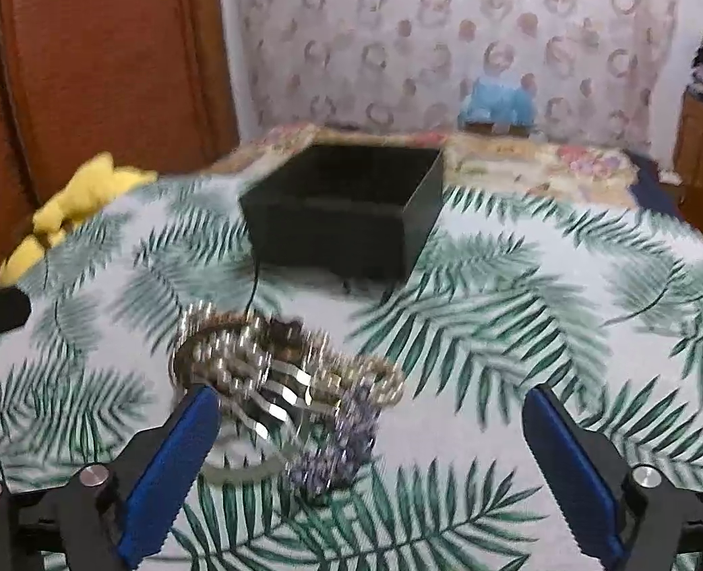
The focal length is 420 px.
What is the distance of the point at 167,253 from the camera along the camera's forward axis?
1.169 feet

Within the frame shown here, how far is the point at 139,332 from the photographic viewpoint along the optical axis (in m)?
0.273

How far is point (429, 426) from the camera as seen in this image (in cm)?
19.4

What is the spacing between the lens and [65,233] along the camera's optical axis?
636mm

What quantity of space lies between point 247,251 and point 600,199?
101.4 cm

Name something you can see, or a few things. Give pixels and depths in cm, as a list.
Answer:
- open black box (346, 209): 26.3 cm

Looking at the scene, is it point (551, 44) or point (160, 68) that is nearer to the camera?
point (160, 68)

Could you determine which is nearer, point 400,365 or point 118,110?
point 400,365

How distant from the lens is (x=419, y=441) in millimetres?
188

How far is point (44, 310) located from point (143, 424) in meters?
0.197

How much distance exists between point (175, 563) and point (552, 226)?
1.173ft

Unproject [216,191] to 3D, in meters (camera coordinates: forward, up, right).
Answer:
(0.459, 0.108, -0.158)

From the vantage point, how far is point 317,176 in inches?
15.35

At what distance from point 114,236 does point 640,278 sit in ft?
1.642

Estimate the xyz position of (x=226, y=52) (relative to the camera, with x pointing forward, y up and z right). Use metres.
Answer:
(2.101, 1.369, -0.752)

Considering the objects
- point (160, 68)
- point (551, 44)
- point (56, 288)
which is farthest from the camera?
point (551, 44)

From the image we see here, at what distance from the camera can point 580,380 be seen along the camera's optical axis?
0.656 feet

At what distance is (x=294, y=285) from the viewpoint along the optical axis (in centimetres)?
29.8
